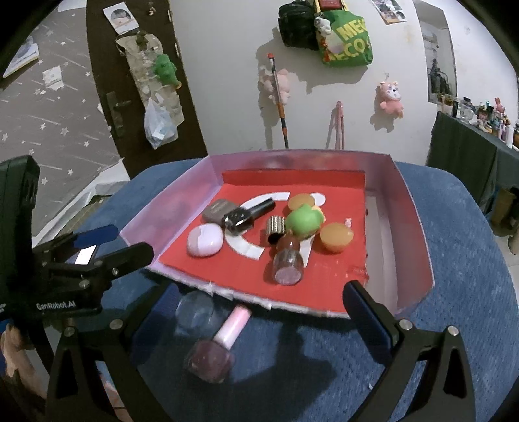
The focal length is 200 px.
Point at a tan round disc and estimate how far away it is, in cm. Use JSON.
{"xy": [292, 203], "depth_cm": 27.3}
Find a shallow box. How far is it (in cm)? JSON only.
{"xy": [399, 268], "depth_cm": 16.9}
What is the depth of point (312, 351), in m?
0.137
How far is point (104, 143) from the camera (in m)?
0.633
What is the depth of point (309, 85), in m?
1.042
